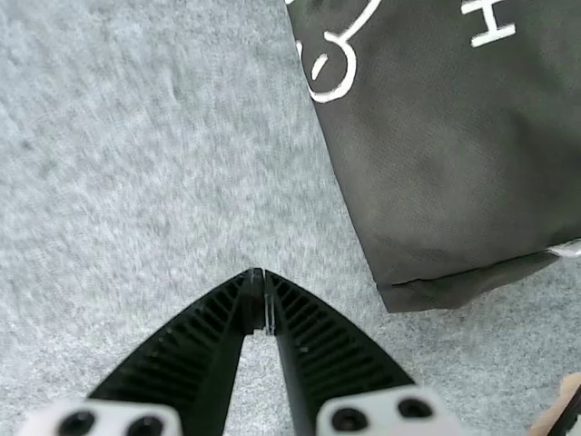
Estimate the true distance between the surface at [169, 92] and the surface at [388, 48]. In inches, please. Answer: 3.9 in
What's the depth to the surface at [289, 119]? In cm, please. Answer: 19.4 cm
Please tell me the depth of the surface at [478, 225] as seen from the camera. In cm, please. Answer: 21.2 cm
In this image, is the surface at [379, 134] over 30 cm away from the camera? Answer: nope
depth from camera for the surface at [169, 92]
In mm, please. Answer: 190 mm
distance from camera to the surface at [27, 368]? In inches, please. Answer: 9.9 in
